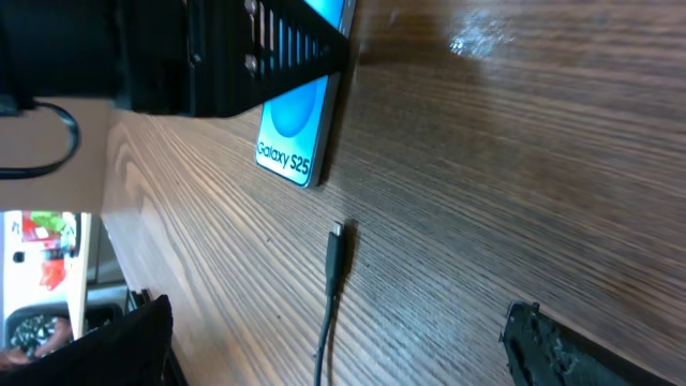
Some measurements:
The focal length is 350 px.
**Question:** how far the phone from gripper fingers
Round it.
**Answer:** 0.14 m

